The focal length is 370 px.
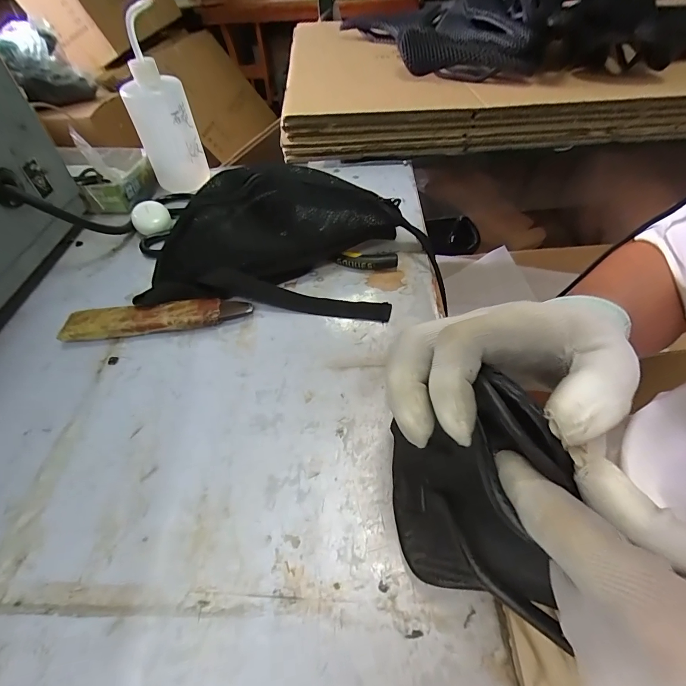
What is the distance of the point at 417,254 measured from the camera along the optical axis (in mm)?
449

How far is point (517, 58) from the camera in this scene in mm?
597

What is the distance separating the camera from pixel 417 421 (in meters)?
0.185

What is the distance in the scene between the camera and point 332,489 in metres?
0.276

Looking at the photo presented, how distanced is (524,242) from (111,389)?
1161 millimetres

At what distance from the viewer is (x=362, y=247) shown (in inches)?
18.10

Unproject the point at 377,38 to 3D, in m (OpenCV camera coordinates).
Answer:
(0.075, -0.669, 0.824)

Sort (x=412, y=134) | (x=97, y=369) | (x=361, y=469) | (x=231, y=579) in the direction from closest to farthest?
(x=231, y=579) < (x=361, y=469) < (x=97, y=369) < (x=412, y=134)

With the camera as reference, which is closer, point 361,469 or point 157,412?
point 361,469

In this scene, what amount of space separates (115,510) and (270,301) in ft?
0.745

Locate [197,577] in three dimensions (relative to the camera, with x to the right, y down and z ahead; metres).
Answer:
(-0.094, 0.153, 0.244)

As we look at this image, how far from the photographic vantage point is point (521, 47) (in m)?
0.590

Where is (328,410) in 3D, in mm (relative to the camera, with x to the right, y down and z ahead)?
(-12, 57, 318)

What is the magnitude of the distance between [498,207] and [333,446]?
42.79 inches

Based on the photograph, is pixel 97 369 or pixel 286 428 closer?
pixel 286 428

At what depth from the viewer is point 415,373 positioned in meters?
0.191

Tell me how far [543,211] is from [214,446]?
1.247 metres

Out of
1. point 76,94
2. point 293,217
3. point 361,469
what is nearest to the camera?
point 361,469

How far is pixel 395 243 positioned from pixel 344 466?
0.287 m

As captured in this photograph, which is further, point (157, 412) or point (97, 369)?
point (97, 369)

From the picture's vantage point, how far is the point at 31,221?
1.398 feet

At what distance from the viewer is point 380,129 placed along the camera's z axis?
577mm

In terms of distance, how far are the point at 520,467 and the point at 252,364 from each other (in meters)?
0.248
